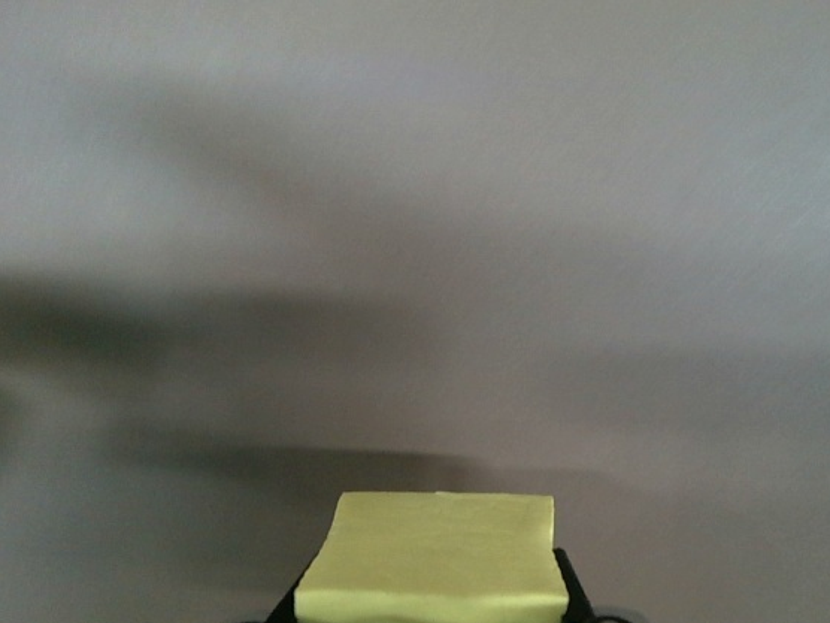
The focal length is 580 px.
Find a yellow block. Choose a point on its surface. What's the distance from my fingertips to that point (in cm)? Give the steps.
Where the fingertips would meet: at (441, 571), depth ≈ 16.4 cm
Yellow block: at (432, 598), depth ≈ 12.2 cm
Forward = object depth - fingertip depth = 12.2 - 16.4 = -4.2 cm
Right of the fingertips ≈ 0.1 cm
Down from the fingertips ≈ -1.0 cm
Straight-line distance = √(forward² + right² + down²) = √((-4.2)² + 0.1² + (-1.0)²) = 4.3 cm
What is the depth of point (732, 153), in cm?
21.5
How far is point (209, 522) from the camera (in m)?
0.256
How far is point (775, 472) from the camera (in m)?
0.236
